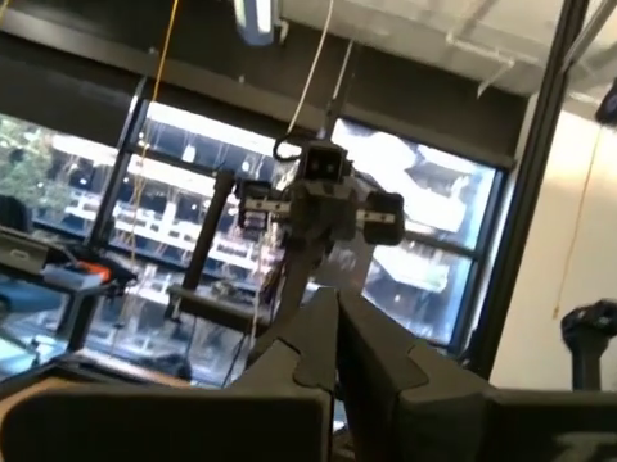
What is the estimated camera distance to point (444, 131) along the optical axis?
140.50 inches

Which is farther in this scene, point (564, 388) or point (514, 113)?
point (514, 113)

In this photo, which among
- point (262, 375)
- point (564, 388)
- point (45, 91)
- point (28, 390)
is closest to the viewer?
point (262, 375)

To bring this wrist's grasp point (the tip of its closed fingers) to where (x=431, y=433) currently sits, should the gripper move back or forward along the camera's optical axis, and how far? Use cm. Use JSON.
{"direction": "back", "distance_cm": 6.2}

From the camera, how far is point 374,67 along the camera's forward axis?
3559 mm

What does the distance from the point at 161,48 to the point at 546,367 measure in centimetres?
393.2

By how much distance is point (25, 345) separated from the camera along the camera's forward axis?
2710 millimetres

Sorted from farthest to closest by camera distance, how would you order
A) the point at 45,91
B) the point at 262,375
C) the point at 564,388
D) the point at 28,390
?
the point at 45,91, the point at 564,388, the point at 28,390, the point at 262,375

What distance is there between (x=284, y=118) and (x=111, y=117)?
1.460 metres

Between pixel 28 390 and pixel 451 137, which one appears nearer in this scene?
pixel 28 390

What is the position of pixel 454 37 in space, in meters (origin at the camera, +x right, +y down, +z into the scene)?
(1.103, -1.467, 3.178)

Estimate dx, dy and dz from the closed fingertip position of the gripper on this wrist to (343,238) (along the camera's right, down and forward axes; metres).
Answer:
(0.029, -0.013, 0.325)

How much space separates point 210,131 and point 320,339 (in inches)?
143.72

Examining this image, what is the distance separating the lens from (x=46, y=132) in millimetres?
3436

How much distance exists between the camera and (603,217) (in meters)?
3.192

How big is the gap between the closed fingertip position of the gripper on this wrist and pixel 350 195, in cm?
35.6

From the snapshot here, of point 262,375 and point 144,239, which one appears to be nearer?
point 262,375

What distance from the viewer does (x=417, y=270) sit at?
3611 millimetres

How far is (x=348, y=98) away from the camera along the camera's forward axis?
3.531 metres

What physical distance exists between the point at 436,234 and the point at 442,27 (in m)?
1.634

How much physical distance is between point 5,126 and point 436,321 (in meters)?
4.025

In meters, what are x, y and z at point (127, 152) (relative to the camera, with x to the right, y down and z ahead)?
(-1.526, -0.666, 3.459)

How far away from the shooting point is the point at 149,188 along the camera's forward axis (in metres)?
3.497

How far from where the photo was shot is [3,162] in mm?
3402

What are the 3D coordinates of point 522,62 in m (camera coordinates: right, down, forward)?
(1.638, -1.295, 3.220)

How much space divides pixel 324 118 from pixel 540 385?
2652mm

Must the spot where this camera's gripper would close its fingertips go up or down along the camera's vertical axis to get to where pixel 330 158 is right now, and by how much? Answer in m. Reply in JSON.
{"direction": "up", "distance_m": 0.104}
